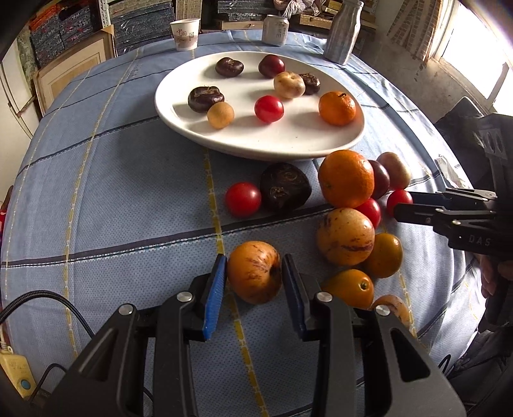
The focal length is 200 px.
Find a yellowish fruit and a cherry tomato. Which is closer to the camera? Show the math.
Yellowish fruit: at (346, 232), depth ≈ 12.0 cm
Cherry tomato: at (243, 197), depth ≈ 14.2 cm
Comparison: 12.0 < 14.2
Closer: yellowish fruit
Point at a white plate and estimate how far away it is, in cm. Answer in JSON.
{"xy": [300, 135], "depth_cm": 19.6}
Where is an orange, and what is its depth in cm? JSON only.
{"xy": [346, 175], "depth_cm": 12.5}
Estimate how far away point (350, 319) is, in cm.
6.2
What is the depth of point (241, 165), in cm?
18.2
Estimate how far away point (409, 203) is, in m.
0.139
